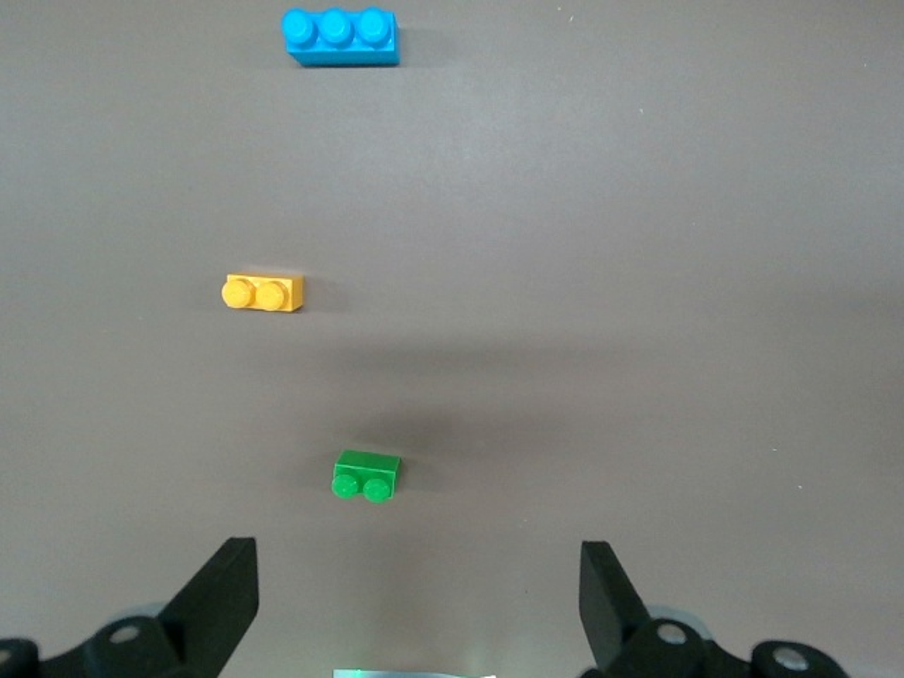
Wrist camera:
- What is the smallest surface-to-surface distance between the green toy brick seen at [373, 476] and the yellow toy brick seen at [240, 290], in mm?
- 155 mm.
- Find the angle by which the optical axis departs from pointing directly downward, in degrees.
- 12°.
